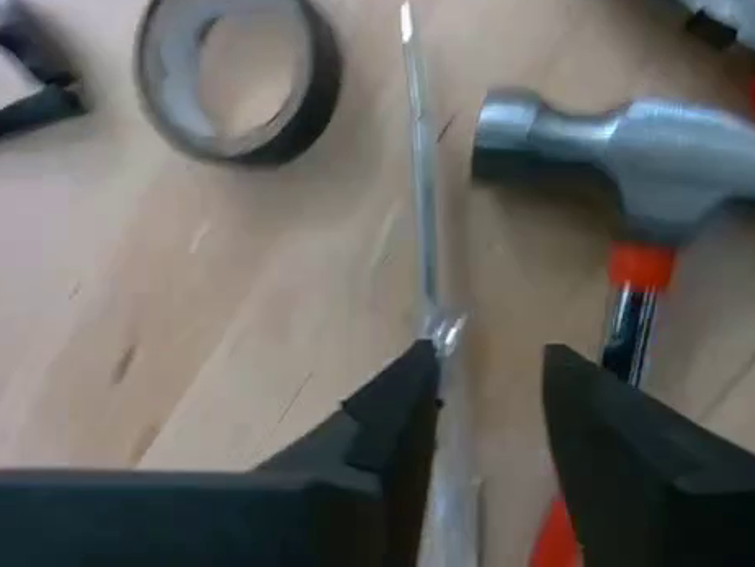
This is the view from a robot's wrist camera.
- fingertip aim correction toward the screwdriver shaft @ <422, 191>: Left by 0.5 inches and up by 1.3 inches
- the screwdriver shaft @ <422, 191> along-axis offset from fingertips: 0.8 inches
